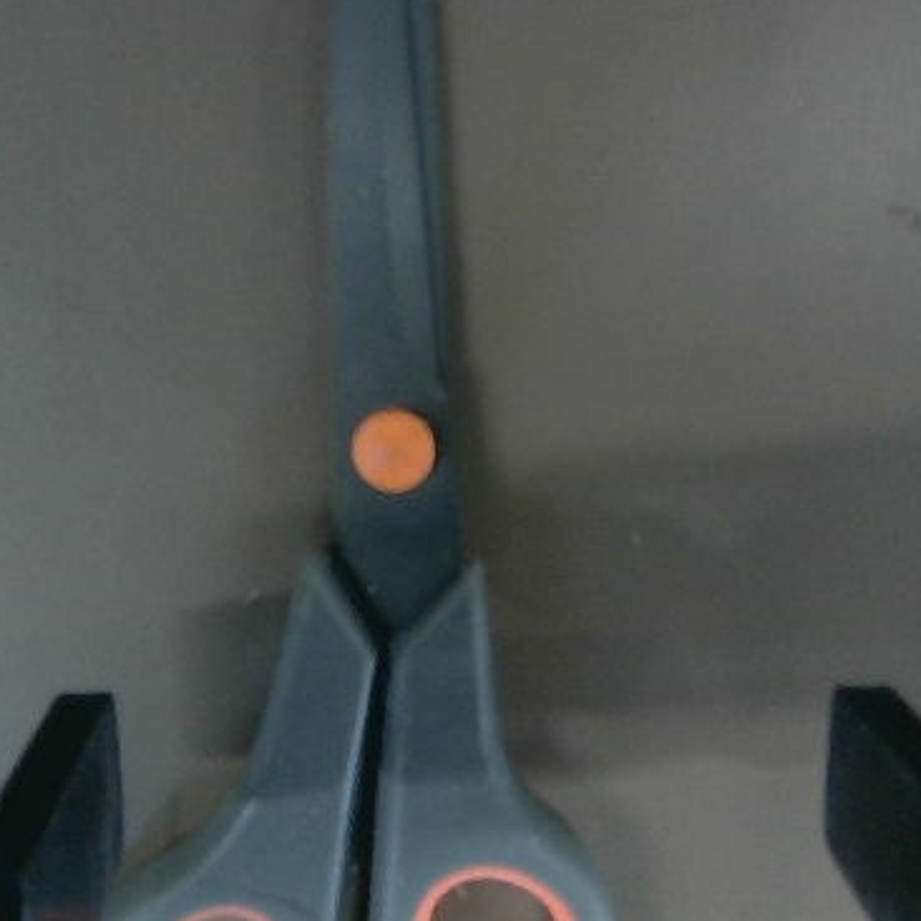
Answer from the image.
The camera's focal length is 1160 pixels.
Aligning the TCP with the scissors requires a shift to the left.
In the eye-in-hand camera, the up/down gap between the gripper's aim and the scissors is 1 cm up.
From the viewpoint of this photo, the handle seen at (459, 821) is 14 cm away.
